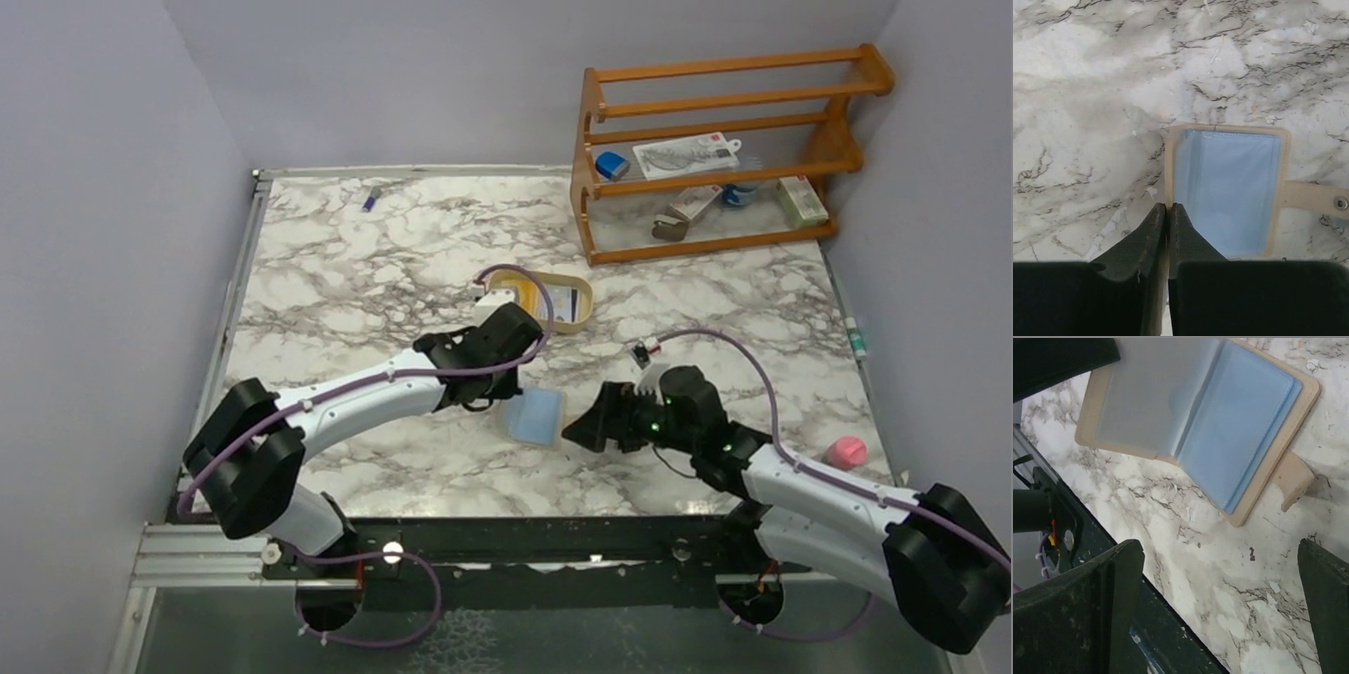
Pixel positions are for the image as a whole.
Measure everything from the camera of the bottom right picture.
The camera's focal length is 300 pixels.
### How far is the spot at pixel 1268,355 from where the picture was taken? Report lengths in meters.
0.185 m

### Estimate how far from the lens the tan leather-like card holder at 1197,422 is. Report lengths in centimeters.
22.6 cm

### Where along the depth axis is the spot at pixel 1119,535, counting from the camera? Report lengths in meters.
0.346 m

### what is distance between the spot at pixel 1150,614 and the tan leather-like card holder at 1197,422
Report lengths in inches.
7.5 in

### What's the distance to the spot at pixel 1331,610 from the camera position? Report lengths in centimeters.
9.4 cm

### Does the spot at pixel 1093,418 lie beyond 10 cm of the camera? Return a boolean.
true

